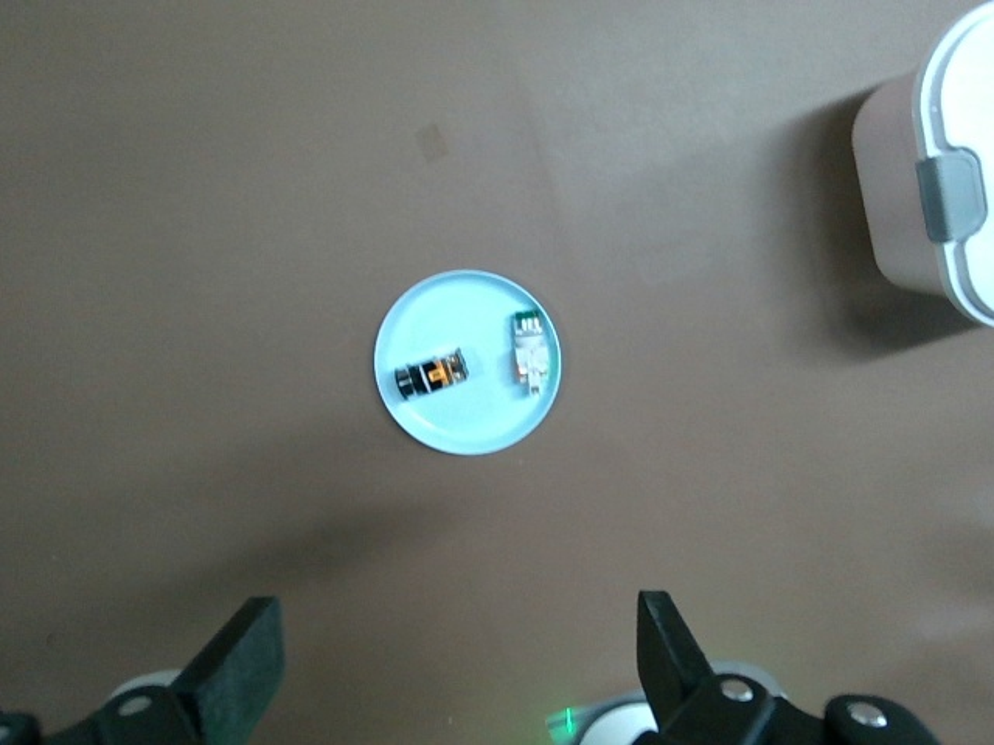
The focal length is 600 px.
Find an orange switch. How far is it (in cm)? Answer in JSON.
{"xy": [432, 376], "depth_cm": 59.7}
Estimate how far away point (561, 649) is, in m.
0.678
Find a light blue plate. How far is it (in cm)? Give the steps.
Pixel: (466, 438)
Edges: (373, 363), (561, 363)
Size in pixels = 561 − 373 = 188 px
Physical size ≈ 18.8 cm
Distance from the camera = focal length × physical size ÷ size in pixels = 600 × 18.8 ÷ 188 = 60.0 cm
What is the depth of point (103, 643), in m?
0.674
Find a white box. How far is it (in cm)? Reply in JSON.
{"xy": [962, 110], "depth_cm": 42.3}
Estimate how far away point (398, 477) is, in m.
0.636
